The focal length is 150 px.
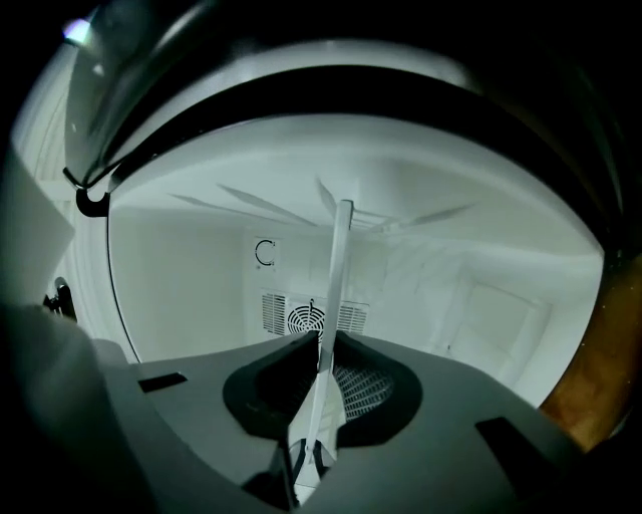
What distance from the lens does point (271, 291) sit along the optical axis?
257 millimetres

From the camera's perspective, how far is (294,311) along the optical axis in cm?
25.5

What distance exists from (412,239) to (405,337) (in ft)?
0.562

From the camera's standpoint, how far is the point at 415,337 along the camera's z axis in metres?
0.226

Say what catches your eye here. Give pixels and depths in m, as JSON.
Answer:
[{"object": "fan vent", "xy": [307, 317], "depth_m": 0.253}]

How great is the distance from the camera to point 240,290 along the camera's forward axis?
0.874 feet

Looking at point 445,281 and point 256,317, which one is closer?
point 445,281

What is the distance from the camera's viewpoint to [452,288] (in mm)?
202

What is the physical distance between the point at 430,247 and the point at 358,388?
220mm

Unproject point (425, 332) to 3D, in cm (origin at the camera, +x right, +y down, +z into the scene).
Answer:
(18.2, 13.6, 22.2)

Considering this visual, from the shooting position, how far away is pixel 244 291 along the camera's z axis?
0.875 ft

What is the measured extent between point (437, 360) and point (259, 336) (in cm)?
31.1

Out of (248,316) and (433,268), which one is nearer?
(433,268)

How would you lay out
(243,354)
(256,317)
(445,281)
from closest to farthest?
(243,354), (445,281), (256,317)

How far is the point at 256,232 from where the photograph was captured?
0.247 metres

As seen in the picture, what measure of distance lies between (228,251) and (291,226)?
0.390 feet

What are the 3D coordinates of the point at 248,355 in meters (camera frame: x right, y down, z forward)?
(-0.038, 0.051, 0.065)

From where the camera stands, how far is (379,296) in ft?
0.758
